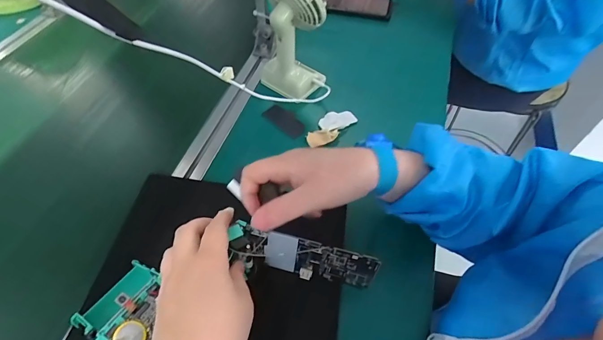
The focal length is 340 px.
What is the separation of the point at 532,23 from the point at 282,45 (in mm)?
443

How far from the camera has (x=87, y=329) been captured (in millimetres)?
284

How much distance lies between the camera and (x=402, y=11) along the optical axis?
28.43 inches

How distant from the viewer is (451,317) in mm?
363

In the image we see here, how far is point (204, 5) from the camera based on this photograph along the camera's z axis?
917mm

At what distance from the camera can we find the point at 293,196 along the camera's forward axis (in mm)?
295

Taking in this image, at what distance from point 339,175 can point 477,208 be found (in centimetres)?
14.2

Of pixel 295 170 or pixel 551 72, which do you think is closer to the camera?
pixel 295 170

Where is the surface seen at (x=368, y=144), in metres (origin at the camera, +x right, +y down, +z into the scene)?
(0.062, -0.024, 0.316)

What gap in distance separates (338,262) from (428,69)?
71.0 centimetres

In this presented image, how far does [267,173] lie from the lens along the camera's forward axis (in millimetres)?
308

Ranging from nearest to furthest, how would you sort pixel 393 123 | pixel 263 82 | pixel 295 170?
pixel 295 170 < pixel 263 82 < pixel 393 123

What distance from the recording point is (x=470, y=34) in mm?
734

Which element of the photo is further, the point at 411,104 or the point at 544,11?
the point at 411,104

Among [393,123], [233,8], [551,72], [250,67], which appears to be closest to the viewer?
[250,67]

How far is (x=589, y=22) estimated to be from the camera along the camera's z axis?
0.55 meters

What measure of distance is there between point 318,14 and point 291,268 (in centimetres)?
31.5

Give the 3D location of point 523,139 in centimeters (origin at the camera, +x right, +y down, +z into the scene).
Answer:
(63.7, -8.7, 99.1)

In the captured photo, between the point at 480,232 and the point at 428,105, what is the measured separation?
2.311 ft

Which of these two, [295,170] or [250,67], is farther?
[250,67]

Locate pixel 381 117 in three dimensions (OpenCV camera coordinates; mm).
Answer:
(232, -152, 1006)

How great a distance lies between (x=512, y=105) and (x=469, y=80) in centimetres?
15.5

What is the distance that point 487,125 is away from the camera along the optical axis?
1.25 meters
